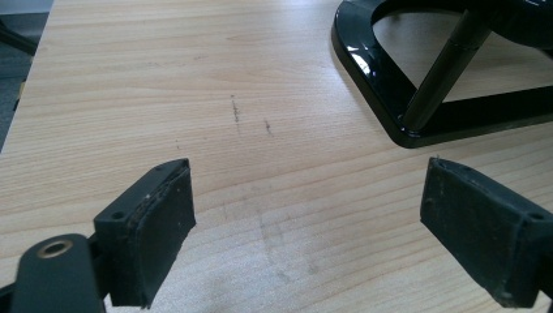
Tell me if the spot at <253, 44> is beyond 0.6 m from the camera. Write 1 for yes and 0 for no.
0
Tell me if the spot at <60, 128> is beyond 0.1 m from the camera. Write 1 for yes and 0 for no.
1
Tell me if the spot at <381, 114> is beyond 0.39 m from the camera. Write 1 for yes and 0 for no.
0
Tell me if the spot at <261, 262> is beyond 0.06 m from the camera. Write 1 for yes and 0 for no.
1
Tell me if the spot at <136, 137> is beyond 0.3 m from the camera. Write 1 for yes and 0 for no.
0
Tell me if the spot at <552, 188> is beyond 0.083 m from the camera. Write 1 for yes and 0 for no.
1
